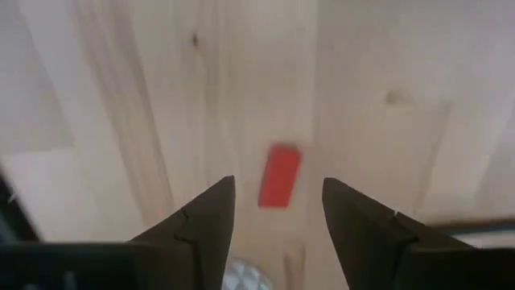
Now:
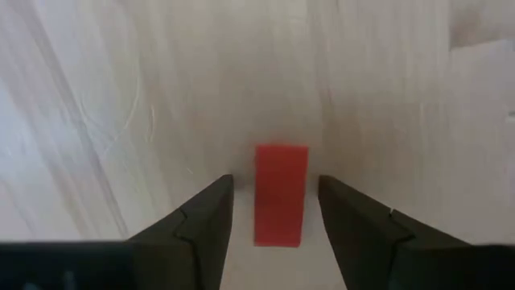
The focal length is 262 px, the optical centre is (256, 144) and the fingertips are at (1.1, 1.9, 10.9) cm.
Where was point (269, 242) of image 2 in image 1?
[267, 205]
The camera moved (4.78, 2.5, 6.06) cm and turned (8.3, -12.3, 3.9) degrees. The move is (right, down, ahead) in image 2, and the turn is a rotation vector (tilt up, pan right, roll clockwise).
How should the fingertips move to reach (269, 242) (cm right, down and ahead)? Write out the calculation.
Same point in image 1: (267, 205)
Lens distortion: small
With the camera's turn undone = (267, 205) rotated by (-8.3, 12.3, -3.9) degrees = (333, 247)
Shift in x = 333 - 269 = 64 px
Pixels from centre = 333 - 256 = 77 px
Depth = (focal length × move right - pixels from centre × move ahead) / shift = (262 × 4.78 - 77 × 6.06) / 64 = (1252.36 - 466.62) / 64 = 785.74 / 64 = 12.3 cm
Right of the camera = (x - centre x) × depth / focal length = (269 - 256) × 12.3 / 262 = 0.6 cm
Down from the camera = (y - centre y) × depth / focal length = (242 - 144) × 12.3 / 262 = 4.6 cm
Offset = (right, down, depth) - fingertips = (0.6, 4.6, 12.3) - (1.1, 1.9, 10.9) = (-0.5, 2.7, 1.4) cm
Between the fingers? no
